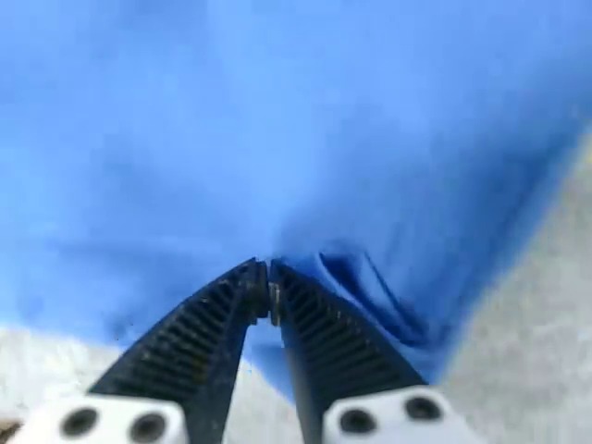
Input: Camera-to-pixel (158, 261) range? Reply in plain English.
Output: Estimated at 16.4 cm.
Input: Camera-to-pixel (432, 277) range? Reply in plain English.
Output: Estimated at 15.1 cm.
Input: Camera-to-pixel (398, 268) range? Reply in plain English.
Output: Estimated at 15.0 cm.
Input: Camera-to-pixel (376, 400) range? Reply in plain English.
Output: Estimated at 7.7 cm.
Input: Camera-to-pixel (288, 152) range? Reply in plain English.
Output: Estimated at 13.5 cm.
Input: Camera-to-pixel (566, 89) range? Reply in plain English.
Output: Estimated at 11.6 cm.
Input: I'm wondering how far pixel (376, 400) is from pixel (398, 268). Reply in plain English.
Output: Best guess: 7.8 cm.
